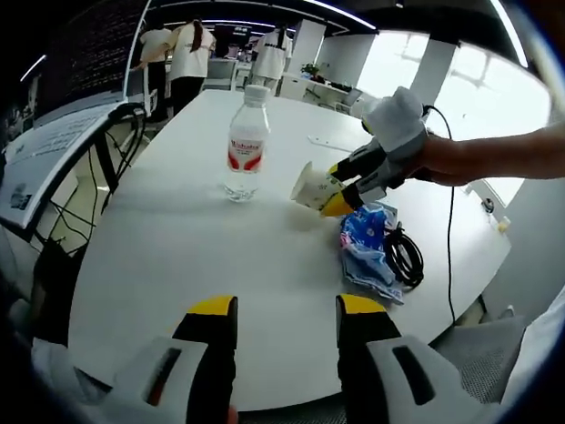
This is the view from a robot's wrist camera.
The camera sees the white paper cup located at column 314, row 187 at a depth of 26.3cm.
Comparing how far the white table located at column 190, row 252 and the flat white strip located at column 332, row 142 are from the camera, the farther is the flat white strip.
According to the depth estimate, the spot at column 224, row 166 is 36.2cm from the camera.
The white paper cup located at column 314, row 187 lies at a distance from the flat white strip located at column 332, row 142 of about 40.7cm.
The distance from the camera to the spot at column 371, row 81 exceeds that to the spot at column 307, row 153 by 270.9cm.
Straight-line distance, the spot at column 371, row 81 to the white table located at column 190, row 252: 468.0cm.
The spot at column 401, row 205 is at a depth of 43.1cm.
